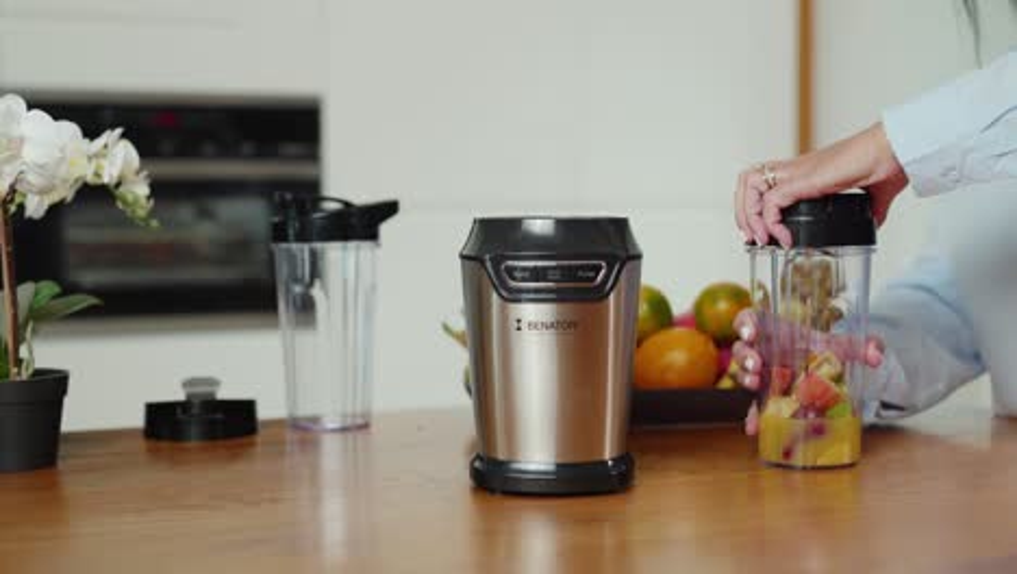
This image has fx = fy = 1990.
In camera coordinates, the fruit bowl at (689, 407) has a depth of 1.76 metres.
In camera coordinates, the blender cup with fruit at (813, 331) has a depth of 1.57 metres.
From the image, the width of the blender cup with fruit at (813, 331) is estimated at 0.08 metres.
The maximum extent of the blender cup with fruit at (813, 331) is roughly 0.21 metres.
